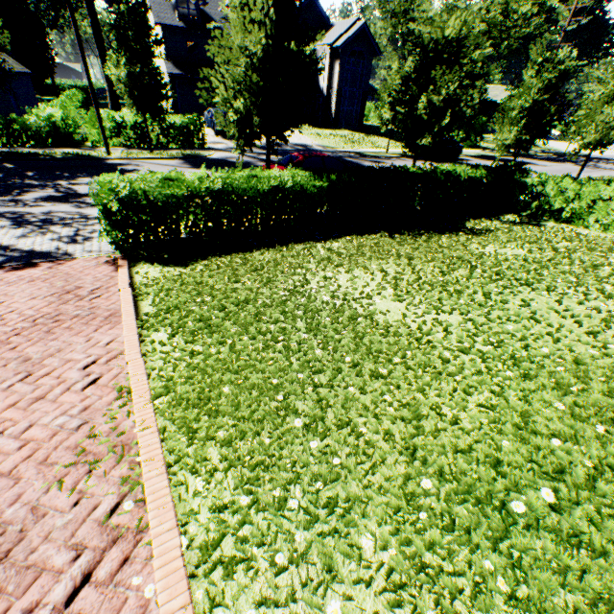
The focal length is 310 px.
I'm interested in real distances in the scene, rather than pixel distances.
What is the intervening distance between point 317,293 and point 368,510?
12.9 feet

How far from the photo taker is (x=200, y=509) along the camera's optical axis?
98.4 inches

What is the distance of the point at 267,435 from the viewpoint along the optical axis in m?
3.14

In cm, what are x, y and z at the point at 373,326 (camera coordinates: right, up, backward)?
(106, -31, -489)

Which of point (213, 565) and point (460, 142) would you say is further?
point (460, 142)

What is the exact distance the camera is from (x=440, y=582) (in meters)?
2.00

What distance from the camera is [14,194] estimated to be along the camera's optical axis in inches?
428

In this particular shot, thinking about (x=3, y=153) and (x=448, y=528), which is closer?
(x=448, y=528)

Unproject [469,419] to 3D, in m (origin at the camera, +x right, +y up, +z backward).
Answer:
(1.67, -1.16, -3.15)

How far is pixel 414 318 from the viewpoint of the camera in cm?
518

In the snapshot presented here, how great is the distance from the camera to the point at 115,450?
2.89 metres

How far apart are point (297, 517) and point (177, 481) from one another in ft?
3.56

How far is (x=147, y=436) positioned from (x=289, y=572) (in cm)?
181

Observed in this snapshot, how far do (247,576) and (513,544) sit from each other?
180 cm

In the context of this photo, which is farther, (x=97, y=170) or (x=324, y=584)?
(x=97, y=170)

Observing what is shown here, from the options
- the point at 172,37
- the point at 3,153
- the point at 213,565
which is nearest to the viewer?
the point at 213,565

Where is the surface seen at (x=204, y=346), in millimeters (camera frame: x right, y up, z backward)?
(-1430, -557, -4297)

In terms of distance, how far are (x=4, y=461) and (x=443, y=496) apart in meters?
3.91

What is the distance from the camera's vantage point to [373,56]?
32344 millimetres

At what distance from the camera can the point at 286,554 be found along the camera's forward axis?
7.27 ft

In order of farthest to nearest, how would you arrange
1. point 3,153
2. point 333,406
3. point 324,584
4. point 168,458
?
point 3,153, point 333,406, point 168,458, point 324,584

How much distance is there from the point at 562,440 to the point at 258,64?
10.4 metres

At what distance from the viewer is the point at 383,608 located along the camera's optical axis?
1.97m
